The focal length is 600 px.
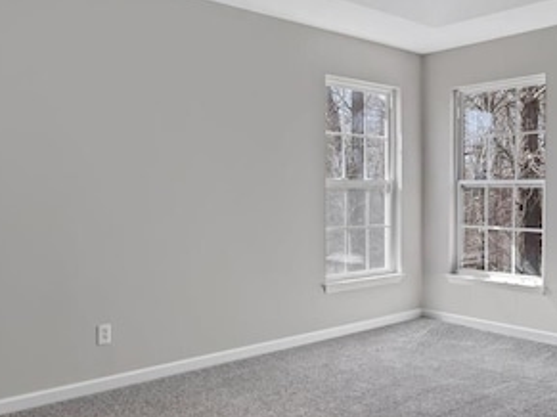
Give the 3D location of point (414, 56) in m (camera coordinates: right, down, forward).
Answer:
(1.24, -1.38, 5.25)

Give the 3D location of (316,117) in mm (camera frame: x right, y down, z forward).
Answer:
(308, -706, 4587)

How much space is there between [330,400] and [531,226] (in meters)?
2.30

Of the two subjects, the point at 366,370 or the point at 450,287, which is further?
the point at 450,287

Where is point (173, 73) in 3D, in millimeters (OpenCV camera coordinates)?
(-658, -868, 3873)

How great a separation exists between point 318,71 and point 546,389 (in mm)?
2719

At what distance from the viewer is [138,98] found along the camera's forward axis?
3748mm

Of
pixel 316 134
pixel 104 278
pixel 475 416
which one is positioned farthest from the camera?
pixel 316 134

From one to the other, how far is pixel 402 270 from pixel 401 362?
1.30 metres

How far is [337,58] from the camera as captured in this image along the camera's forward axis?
185 inches

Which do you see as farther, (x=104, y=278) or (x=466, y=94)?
(x=466, y=94)

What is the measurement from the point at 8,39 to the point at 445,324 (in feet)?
12.7

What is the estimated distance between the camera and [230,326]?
4197mm

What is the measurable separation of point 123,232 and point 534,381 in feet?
8.72

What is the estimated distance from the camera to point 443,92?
5.14 meters

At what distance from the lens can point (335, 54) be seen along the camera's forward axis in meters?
4.68

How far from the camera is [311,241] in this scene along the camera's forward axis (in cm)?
460

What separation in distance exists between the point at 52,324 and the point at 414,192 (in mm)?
3132

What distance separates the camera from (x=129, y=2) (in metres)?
3.69

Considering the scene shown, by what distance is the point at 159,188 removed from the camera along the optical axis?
385cm

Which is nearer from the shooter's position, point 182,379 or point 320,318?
point 182,379

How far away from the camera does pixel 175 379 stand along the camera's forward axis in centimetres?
386

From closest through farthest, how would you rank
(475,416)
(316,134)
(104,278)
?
(475,416) → (104,278) → (316,134)
